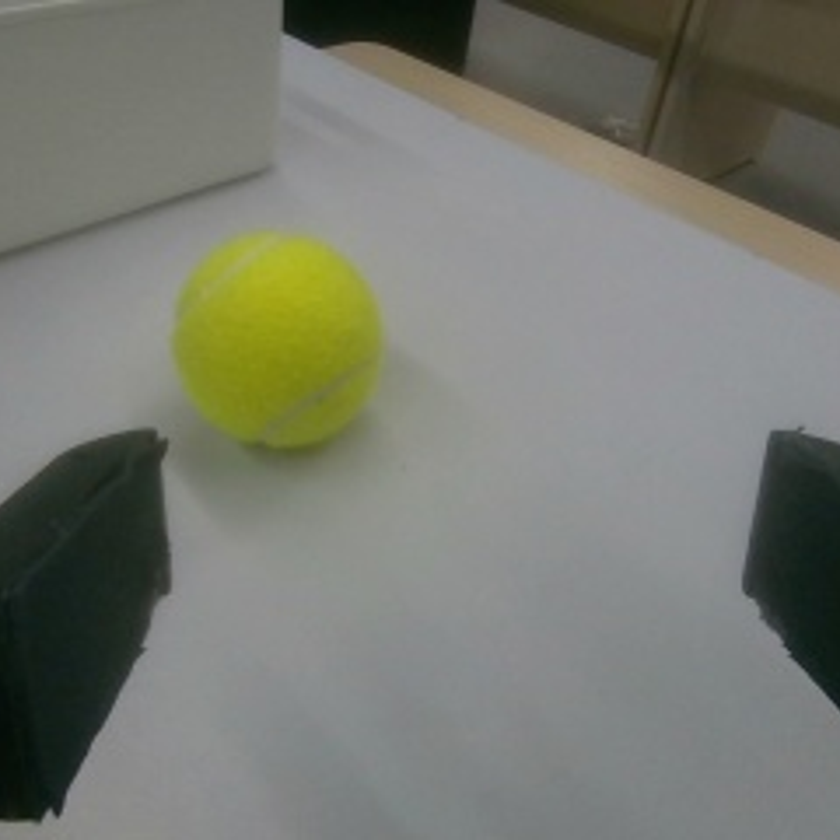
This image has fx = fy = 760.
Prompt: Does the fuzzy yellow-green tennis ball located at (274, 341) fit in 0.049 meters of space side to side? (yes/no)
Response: No

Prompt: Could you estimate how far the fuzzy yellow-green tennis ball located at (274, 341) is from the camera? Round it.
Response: Roughly 8 inches.

